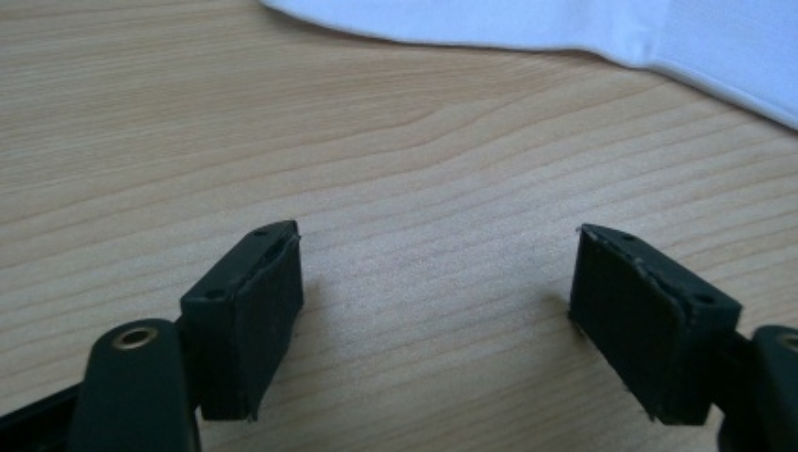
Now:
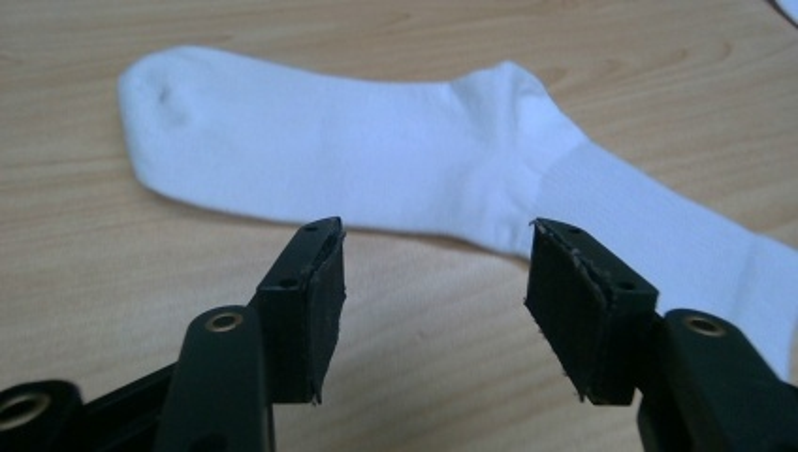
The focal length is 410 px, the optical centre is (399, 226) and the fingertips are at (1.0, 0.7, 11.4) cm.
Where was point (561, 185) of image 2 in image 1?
[692, 6]
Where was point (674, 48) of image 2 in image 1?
out of view
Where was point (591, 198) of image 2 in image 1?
[729, 17]
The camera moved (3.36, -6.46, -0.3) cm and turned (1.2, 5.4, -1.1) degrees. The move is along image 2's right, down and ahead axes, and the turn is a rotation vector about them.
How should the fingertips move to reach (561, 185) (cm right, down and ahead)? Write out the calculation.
Match in image 1: (692, 6)
Lens distortion: small
With the camera's turn undone = (692, 6) rotated by (-1.2, -5.4, 1.1) degrees = (638, 34)
Parallax in y = 34 - 185 = -151 px
Pixels from centre = 34 - 226 = -192 px
Depth = (focal length × move down - pixels from centre × move ahead) / parallax = (410 × (-6.46) - (-192) × (-0.3)) / (-151) = (-2648.6 - 57.6) / (-151) = -2706.2 / (-151) = 17.9 cm
Right of the camera = (x - centre x) × depth / focal length = (561 - 399) × 17.9 / 410 = 7.1 cm
Down from the camera = (y - centre y) × depth / focal length = (185 - 226) × 17.9 / 410 = -1.8 cm
Offset = (right, down, depth) - fingertips = (7.1, -1.8, 17.9) - (1.0, 0.7, 11.4) = (6.1, -2.5, 6.5) cm
Between the fingers? no
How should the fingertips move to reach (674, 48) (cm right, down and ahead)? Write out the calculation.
Match in image 1: out of view, so can't triangulate
Depth ≈ 24.0 cm
Right of the camera ≈ 16.3 cm
Down from the camera ≈ -10.6 cm
Offset = (right, down, depth) - fingertips = (16.3, -10.6, 24.0) - (1.0, 0.7, 11.4) = (15.3, -11.3, 12.6) cm
Between the fingers? no
